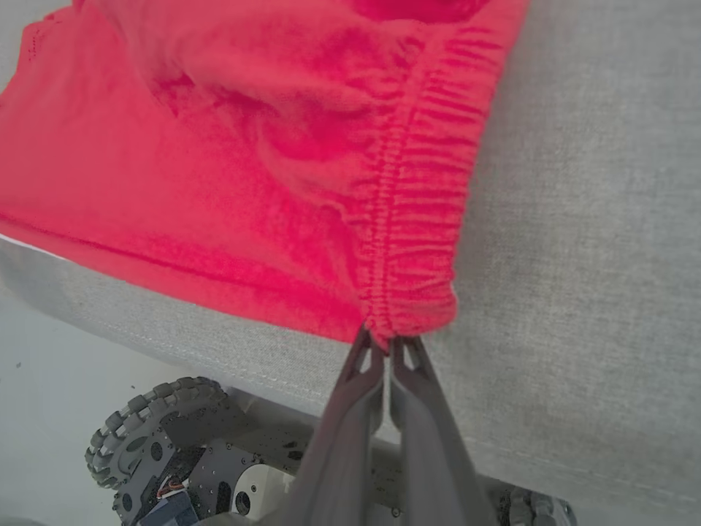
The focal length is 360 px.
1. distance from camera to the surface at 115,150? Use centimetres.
Roughly 16.7 cm from the viewpoint.
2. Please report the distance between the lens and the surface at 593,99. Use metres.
I'd estimate 0.079 m.
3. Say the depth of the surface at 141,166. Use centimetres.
Maybe 15.9 cm.
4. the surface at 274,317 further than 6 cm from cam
Yes.
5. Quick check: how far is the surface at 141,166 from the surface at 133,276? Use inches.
The distance is about 1.9 in.
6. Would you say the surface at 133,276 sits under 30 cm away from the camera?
Yes.
